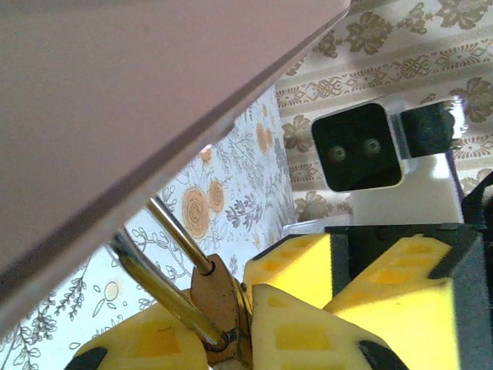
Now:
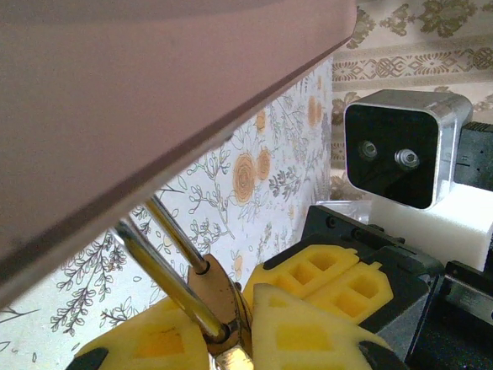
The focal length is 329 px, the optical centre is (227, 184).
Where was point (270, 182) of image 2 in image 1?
[227, 213]
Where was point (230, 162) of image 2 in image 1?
[176, 198]
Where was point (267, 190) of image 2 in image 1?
[225, 222]
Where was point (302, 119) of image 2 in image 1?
[252, 146]
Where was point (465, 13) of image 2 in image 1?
[384, 32]
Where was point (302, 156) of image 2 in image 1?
[259, 182]
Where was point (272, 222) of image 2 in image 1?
[236, 254]
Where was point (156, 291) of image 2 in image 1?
hidden
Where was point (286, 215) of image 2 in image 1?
[251, 245]
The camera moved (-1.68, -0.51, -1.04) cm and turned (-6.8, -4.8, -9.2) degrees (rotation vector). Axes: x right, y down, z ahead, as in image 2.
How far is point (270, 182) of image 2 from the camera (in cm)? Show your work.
Same point in image 1: (227, 213)
Lens distortion: small
Corrected for the turn = (227, 213) rotated by (6.8, 4.8, 9.2) degrees = (253, 176)
Parallax in x = 253 - 270 = -17 px
Pixels from centre = 253 - 227 = 26 px
Depth = (focal length * move right - pixels from centre * move ahead) / parallax = (329 * (-1.68) - 26 * (-1.04)) / (-17) = (-552.72 - (-27.04)) / (-17) = -525.68 / (-17) = 30.9 cm
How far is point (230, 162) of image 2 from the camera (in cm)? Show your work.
Same point in image 1: (176, 198)
Lens distortion: small
Corrected for the turn = (176, 198) rotated by (6.8, 4.8, 9.2) degrees = (205, 153)
Parallax in x = 205 - 230 = -25 px
Pixels from centre = 205 - 227 = -22 px
Depth = (focal length * move right - pixels from centre * move ahead) / parallax = (329 * (-1.68) - (-22) * (-1.04)) / (-25) = (-552.72 - 22.88) / (-25) = -575.6 / (-25) = 23.0 cm
